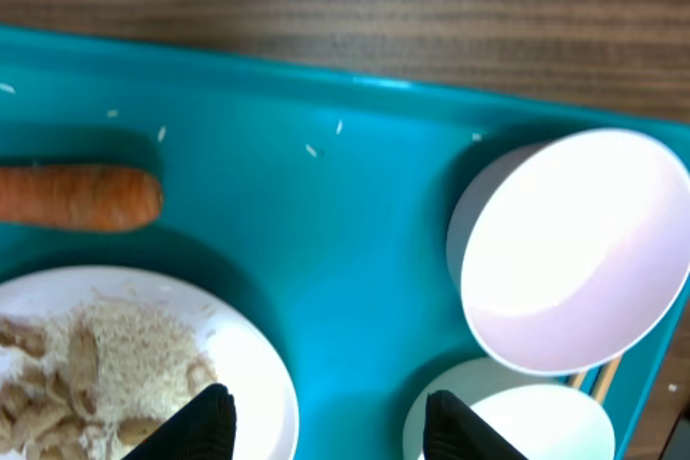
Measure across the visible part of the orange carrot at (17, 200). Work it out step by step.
Physical size ~ 2.2 cm
Edge pixels: (17, 167), (17, 222)
Size in the image = 222 - 167 = 55 px
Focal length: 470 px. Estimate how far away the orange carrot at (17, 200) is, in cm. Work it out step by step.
Distance = focal length * physical size / size in the image = 470 * 2.2 / 55 = 18.8 cm
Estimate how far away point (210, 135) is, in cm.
21.2
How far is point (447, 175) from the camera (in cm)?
23.8
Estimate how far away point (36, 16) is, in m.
0.188
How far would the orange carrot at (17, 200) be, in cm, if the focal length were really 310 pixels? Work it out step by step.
Distance = focal length * physical size / size in the image = 310 * 2.2 / 55 = 12.4 cm
